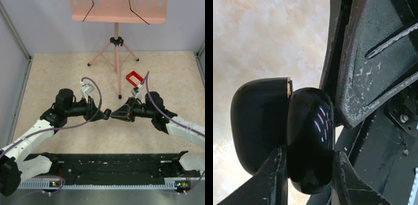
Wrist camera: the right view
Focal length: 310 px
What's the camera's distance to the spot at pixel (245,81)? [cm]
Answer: 34.9 cm.
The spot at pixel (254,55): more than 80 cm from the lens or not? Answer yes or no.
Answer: No.
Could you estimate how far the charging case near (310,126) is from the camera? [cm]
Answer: 12.7 cm.
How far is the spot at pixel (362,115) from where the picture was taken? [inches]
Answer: 6.2 in.
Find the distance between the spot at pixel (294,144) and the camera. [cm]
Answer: 13.0 cm.
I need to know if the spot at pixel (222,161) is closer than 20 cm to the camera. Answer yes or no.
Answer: No.
